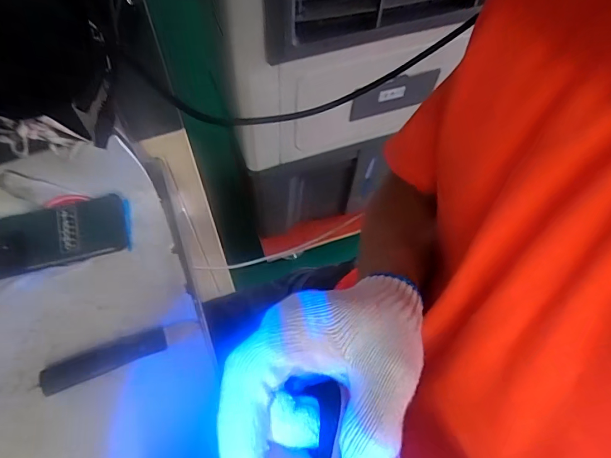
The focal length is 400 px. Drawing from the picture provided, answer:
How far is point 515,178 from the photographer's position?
22.1 centimetres

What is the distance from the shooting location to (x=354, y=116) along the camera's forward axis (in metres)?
0.85

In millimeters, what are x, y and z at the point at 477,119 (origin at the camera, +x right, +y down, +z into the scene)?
(101, -65, 240)

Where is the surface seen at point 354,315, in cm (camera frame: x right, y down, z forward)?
(2.7, 4.9, 22.8)

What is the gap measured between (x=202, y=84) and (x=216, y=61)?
0.07m

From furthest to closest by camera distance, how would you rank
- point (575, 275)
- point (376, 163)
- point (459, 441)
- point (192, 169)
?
point (376, 163) → point (192, 169) → point (459, 441) → point (575, 275)

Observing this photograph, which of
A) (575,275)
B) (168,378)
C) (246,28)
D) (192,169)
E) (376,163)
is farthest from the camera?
(376,163)

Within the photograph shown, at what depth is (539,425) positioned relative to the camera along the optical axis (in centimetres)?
22.4

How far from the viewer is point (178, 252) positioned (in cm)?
51.5

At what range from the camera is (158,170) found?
0.61 metres

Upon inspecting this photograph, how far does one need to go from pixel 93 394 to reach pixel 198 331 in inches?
4.96

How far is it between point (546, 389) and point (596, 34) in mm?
177

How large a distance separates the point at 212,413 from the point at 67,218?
0.30 meters

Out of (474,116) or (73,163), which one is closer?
(474,116)

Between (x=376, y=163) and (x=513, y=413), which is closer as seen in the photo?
(x=513, y=413)

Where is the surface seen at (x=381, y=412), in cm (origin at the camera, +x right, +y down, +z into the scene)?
(3.8, 9.1, 20.0)

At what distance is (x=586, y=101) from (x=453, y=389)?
0.605ft

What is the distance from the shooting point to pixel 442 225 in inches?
12.02

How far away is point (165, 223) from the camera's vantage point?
53.4 cm

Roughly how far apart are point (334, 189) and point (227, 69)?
421 mm

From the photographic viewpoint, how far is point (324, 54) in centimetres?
67.0

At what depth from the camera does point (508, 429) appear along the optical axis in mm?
241
